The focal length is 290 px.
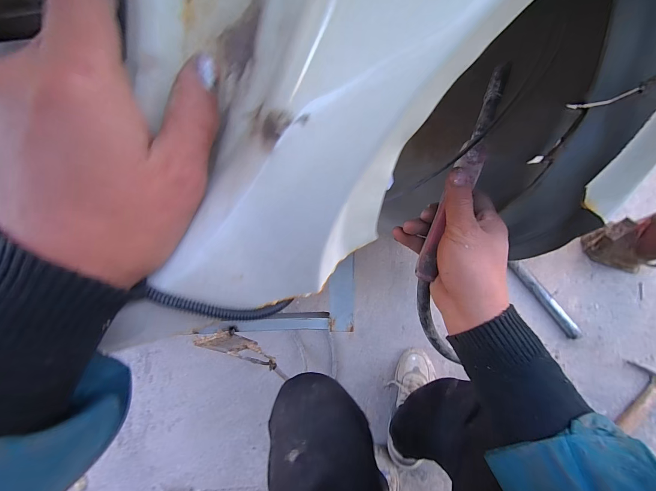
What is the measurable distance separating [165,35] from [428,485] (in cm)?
98.7

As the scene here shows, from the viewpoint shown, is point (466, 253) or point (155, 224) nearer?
point (155, 224)

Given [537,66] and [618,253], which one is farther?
[618,253]

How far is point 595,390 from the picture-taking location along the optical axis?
0.725 m

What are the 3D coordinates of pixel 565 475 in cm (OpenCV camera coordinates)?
(18.3, 17.8, 22.1)

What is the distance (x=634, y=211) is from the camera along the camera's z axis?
0.837m

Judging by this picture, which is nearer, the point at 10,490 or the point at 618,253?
the point at 10,490

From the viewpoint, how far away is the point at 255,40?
6.08 inches

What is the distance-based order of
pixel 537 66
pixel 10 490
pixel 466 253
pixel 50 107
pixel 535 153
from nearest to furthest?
pixel 50 107
pixel 10 490
pixel 466 253
pixel 537 66
pixel 535 153

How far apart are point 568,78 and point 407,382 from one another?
689 millimetres

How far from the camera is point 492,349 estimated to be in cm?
25.6

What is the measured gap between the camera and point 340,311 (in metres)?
0.460

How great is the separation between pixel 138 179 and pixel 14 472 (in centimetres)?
14.8

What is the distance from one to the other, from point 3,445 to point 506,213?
64.8 centimetres

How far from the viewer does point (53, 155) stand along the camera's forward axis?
0.113 metres

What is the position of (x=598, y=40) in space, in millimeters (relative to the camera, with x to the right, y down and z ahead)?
(350, -266, 371)

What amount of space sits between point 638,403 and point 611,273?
326 mm

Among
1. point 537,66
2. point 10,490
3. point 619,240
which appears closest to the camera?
point 10,490

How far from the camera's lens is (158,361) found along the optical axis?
91.2 centimetres

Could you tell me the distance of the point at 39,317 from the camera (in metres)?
0.128

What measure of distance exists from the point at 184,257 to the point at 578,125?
547 millimetres

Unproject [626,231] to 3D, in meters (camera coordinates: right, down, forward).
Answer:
(0.736, -0.036, 0.706)

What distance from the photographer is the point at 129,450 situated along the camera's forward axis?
0.843m
